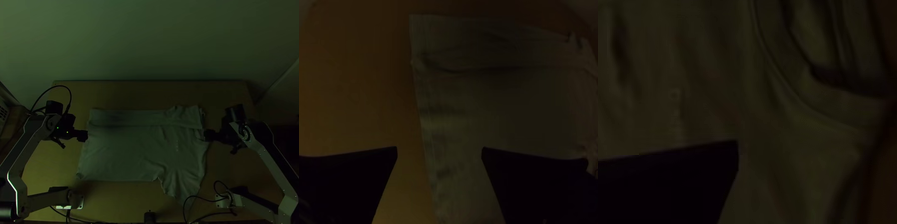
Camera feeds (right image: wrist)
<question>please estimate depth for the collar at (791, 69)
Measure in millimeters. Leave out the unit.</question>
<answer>234</answer>
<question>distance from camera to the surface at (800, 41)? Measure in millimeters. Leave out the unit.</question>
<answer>230</answer>
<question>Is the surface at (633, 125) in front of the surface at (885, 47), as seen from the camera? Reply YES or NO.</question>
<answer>NO</answer>
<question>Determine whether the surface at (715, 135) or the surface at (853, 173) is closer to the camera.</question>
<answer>surface at (853, 173)</answer>
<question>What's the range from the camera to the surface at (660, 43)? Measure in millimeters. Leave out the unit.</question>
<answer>279</answer>
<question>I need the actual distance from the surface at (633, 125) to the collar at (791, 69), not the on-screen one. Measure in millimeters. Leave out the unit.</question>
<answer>154</answer>
